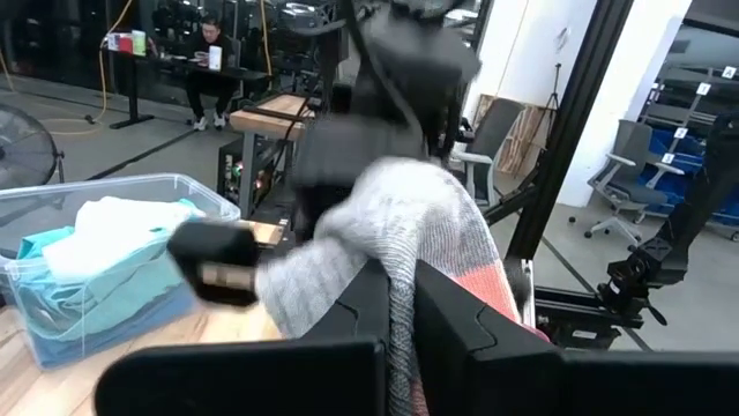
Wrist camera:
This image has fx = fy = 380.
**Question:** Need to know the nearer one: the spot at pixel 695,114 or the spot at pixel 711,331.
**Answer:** spot at pixel 711,331

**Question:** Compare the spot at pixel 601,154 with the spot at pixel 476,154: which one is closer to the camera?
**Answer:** spot at pixel 476,154

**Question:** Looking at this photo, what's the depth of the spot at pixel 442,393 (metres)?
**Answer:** 0.07

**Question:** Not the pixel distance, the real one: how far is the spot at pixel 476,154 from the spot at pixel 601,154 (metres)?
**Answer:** 1.94

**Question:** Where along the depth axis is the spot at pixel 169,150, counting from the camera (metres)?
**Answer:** 3.37

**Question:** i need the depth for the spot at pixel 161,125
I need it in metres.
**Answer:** 4.01

